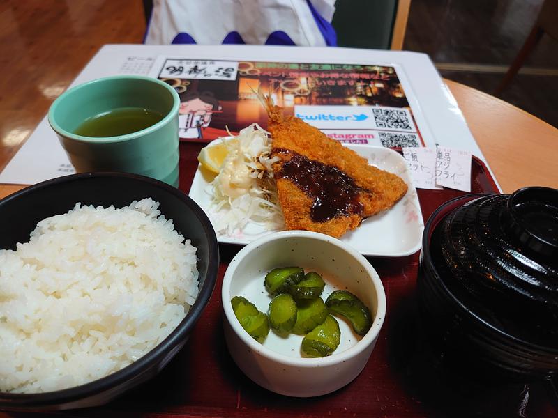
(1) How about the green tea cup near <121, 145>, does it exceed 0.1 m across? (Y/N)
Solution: N
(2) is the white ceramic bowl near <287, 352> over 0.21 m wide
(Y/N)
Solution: N
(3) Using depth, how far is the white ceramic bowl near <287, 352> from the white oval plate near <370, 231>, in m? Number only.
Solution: 0.113
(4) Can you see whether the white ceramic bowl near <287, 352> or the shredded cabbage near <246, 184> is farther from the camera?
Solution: shredded cabbage
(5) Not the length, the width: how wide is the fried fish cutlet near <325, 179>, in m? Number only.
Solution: 0.067
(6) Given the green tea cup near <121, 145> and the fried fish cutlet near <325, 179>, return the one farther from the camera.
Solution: fried fish cutlet
